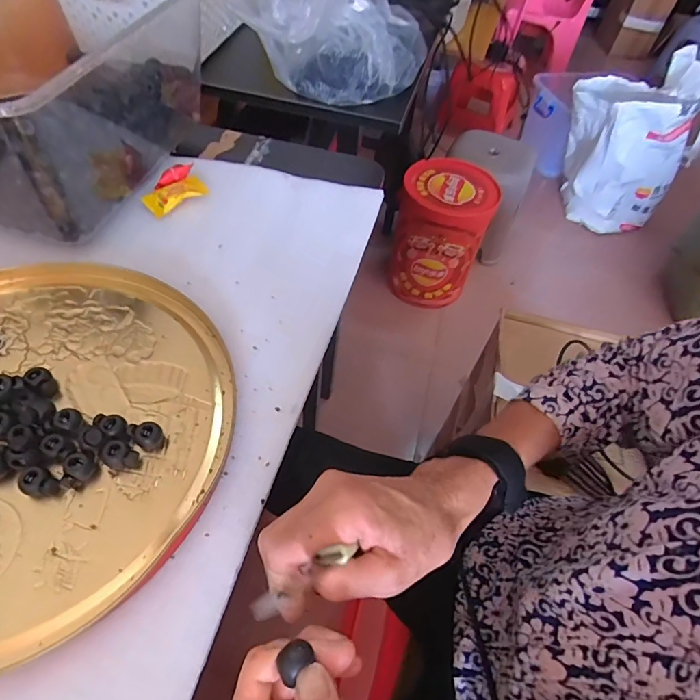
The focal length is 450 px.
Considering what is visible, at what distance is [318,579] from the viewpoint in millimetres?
232

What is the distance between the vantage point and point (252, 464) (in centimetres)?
30.0

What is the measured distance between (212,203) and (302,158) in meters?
0.16

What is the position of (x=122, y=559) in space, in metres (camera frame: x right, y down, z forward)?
(-0.133, 0.123, 0.256)

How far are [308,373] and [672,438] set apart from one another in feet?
0.83

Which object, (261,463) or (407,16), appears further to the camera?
(407,16)

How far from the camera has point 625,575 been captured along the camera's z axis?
235mm

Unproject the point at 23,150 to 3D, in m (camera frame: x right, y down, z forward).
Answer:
(-0.232, -0.141, 0.319)

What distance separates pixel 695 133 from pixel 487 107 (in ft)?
3.60

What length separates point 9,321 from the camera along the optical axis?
0.35 metres

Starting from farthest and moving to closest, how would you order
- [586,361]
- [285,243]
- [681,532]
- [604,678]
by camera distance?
[285,243]
[586,361]
[604,678]
[681,532]

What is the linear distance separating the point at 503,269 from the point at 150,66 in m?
1.51

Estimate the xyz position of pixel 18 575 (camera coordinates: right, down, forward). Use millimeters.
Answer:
(-188, 128, 245)

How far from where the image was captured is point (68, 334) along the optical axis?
1.151 feet

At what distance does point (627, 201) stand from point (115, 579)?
205.5cm

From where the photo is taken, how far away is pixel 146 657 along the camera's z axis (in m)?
0.23

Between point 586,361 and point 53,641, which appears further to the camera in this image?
point 586,361

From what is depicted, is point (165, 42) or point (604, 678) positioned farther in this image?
point (165, 42)

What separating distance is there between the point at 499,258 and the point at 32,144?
1.60 meters

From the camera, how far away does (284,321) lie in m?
0.38

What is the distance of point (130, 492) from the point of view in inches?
11.02

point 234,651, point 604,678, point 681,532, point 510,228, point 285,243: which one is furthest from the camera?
point 510,228

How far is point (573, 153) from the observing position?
6.275 ft
